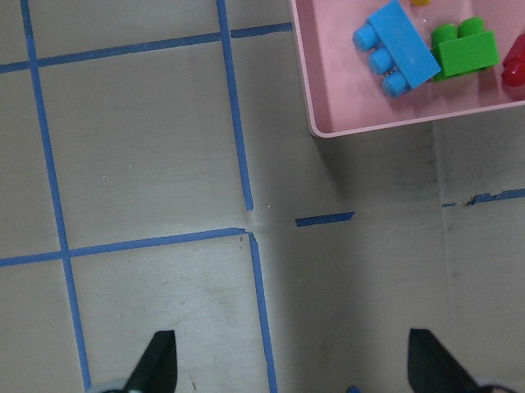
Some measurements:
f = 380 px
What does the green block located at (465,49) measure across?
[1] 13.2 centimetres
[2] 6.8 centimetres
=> [2]
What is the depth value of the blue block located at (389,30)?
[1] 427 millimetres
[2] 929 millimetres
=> [1]
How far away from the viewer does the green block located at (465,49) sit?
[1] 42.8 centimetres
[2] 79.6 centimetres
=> [1]
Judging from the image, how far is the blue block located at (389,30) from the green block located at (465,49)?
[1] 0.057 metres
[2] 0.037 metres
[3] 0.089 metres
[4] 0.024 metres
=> [3]
